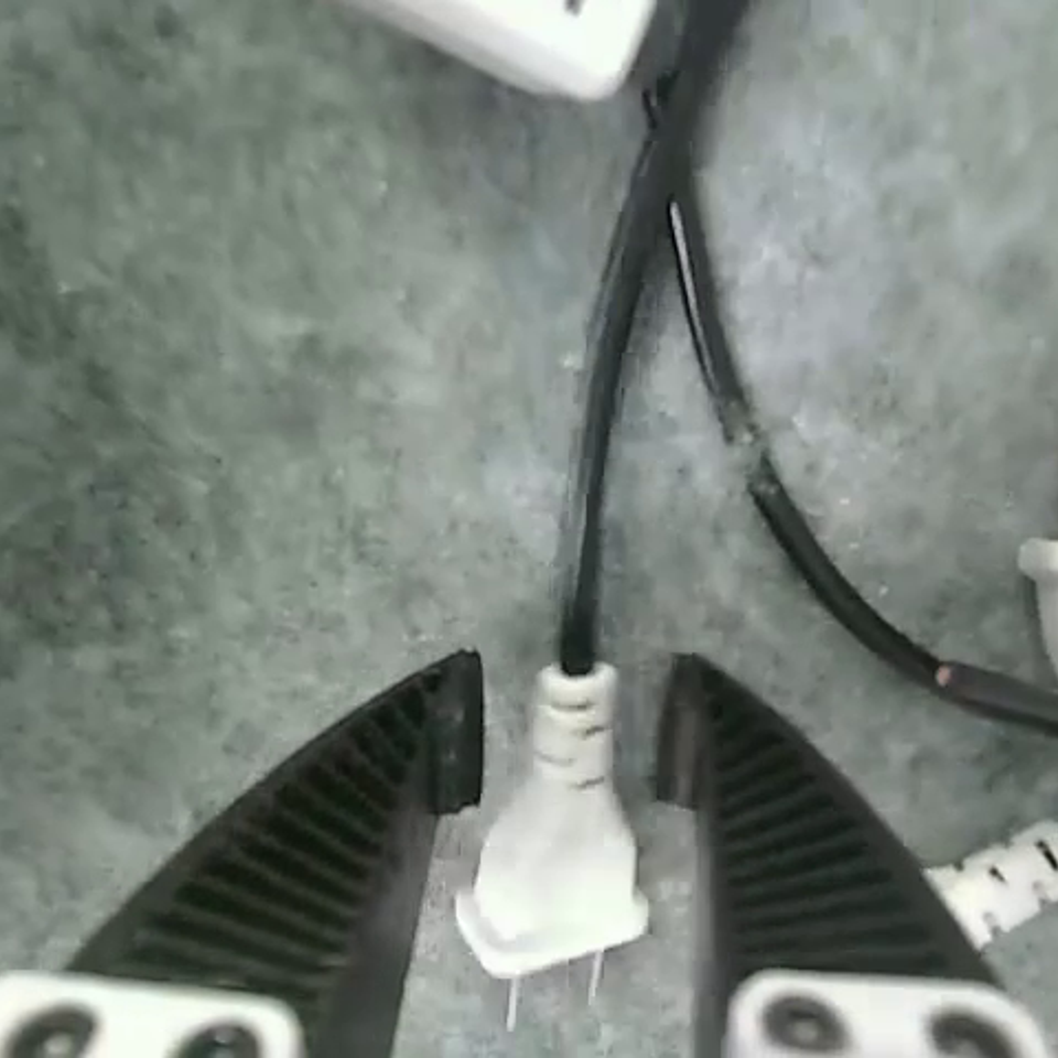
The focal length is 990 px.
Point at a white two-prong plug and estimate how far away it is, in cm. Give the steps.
Pixel: (556, 847)
Edges: (478, 854), (631, 833)
Size in the image = √((631 - 478)² + (854 - 833)²) = 154 px
Real size ≈ 2.2 cm
Depth = focal length · real size / size in the image = 990 · 2.2 / 154 = 14.1 cm
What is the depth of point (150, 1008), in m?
0.07
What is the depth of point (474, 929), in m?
0.14
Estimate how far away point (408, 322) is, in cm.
11.7
